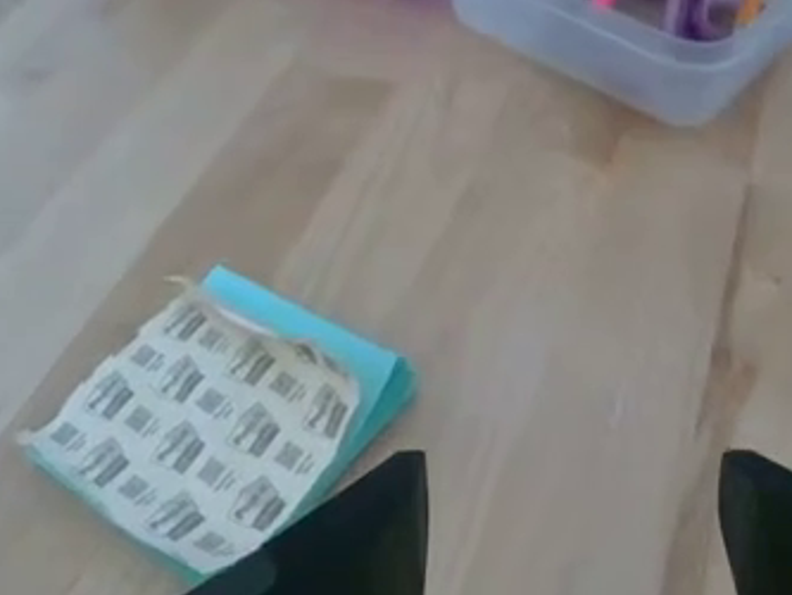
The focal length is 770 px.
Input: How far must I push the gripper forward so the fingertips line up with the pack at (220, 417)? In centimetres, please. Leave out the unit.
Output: 9.2
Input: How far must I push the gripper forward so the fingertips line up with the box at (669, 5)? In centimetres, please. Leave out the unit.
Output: 23.9
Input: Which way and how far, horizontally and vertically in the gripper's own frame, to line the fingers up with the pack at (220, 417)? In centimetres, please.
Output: left 8.8 / down 3.1
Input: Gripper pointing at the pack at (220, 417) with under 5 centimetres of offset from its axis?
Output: No
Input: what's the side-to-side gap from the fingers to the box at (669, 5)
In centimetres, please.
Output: right 5.4
